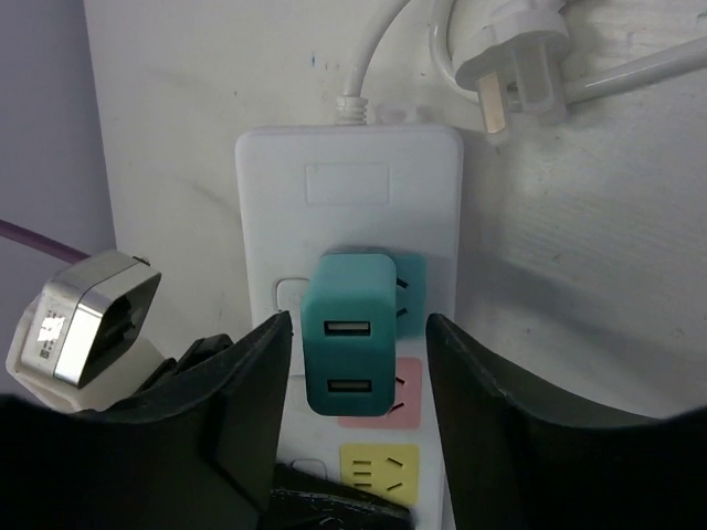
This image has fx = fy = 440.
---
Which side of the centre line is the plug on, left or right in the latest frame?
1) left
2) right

2) right

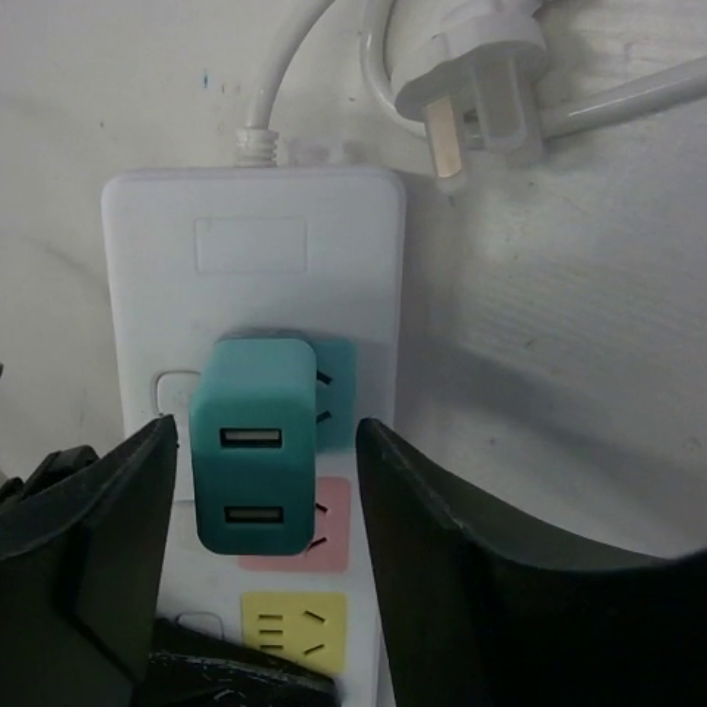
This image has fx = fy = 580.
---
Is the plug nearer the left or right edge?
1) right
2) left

1) right

